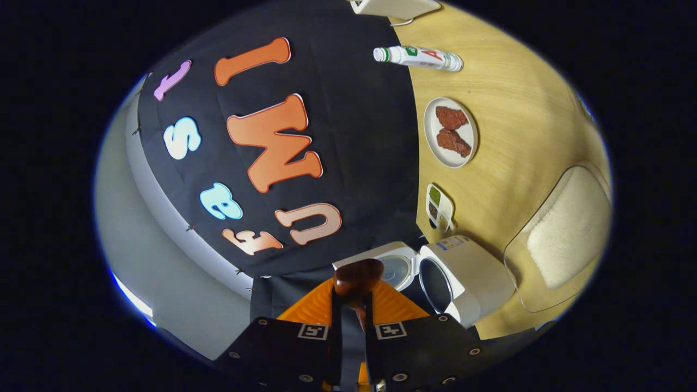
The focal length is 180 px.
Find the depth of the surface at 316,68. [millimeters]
440

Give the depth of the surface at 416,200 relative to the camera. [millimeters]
930

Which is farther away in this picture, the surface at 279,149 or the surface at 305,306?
surface at 279,149

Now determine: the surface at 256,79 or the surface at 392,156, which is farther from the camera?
surface at 392,156

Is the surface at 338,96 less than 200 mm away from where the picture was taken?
no

